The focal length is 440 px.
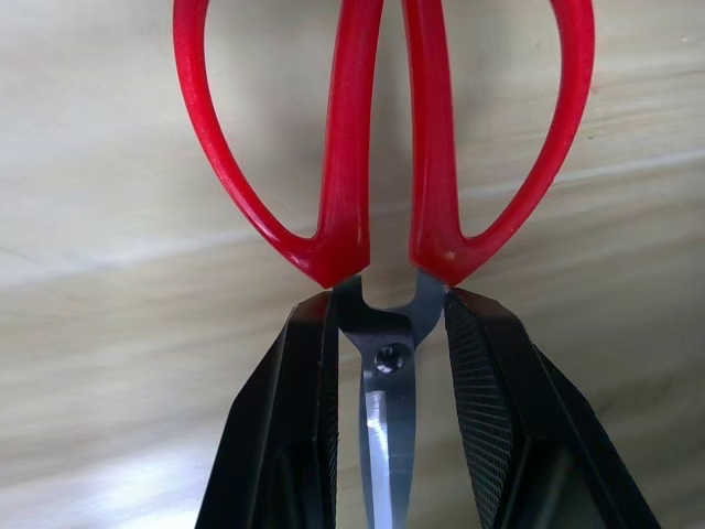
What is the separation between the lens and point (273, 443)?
0.060 meters

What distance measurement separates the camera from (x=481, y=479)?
0.243 ft

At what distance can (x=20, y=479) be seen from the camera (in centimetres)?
13.5

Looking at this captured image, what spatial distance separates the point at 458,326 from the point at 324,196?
37mm

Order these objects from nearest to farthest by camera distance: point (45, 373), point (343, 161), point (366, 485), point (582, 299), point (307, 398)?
point (307, 398), point (343, 161), point (366, 485), point (45, 373), point (582, 299)

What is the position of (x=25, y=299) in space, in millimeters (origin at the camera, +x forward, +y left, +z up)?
(138, 104, -10)

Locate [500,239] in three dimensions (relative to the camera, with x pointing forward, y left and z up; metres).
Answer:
(0.101, -0.035, 0.007)

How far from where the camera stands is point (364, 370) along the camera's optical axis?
0.320ft

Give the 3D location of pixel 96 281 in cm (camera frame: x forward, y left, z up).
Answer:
(14.2, 8.3, -0.5)

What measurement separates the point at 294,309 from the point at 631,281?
0.510 ft

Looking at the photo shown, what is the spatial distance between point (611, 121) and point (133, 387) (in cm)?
20.8

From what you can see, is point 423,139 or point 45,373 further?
point 45,373

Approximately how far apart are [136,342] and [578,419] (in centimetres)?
13.2

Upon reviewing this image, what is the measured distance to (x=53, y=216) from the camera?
14.0 centimetres

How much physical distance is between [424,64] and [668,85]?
6.10 inches

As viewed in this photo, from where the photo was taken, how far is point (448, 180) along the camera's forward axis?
3.49 inches

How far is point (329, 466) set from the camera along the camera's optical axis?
2.62 inches

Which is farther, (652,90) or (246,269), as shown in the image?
(652,90)

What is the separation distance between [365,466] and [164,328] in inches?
3.18

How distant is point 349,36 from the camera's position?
83 millimetres

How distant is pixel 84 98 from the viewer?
0.141 meters

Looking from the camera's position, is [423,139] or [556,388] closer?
[556,388]

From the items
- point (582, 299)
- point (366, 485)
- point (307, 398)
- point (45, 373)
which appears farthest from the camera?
point (582, 299)
